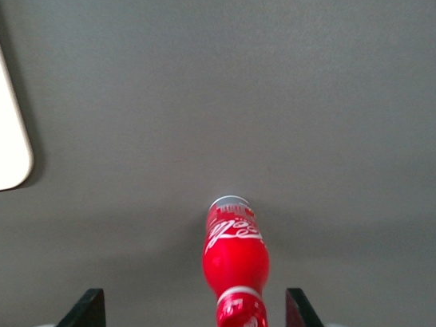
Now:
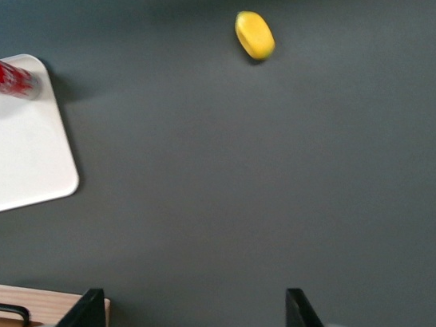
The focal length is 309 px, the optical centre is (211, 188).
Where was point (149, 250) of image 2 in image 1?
[164, 292]
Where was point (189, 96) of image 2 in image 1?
[261, 12]
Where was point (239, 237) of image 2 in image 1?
[323, 279]
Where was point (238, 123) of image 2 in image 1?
[349, 71]
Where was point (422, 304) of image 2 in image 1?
out of view
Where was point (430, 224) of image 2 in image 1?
out of view
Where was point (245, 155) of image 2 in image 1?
[354, 134]
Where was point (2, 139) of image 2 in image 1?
out of view
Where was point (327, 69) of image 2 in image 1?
out of view
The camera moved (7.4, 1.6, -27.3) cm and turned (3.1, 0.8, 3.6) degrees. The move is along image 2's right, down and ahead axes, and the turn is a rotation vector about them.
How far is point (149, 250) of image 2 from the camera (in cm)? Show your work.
In image 1: (164, 292)
Lens distortion: small
Corrected for the turn = (164, 292) rotated by (-3.1, -0.8, -3.6) degrees = (166, 314)
Disparity in y = 314 - 250 = 64 px
Pixels from centre = 314 - 188 = 126 px
Depth = (focal length * move down - pixels from centre * move ahead) / disparity = (309 * 1.6 - 126 * (-27.3)) / 64 = (494.4 - (-3439.8)) / 64 = 3934.2 / 64 = 61.5 cm
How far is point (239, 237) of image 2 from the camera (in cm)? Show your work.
In image 1: (323, 279)
Lens distortion: small
Corrected for the turn = (323, 279) rotated by (-3.1, -0.8, -3.6) degrees = (326, 290)
Disparity in x = 326 - 239 = 87 px
Pixels from centre = 326 - 211 = 115 px
Depth = (focal length * move right - pixels from centre * move ahead) / disparity = (309 * 7.4 - 115 * (-27.3)) / 87 = (2286.6 - (-3139.5)) / 87 = 5426.1 / 87 = 62.4 cm
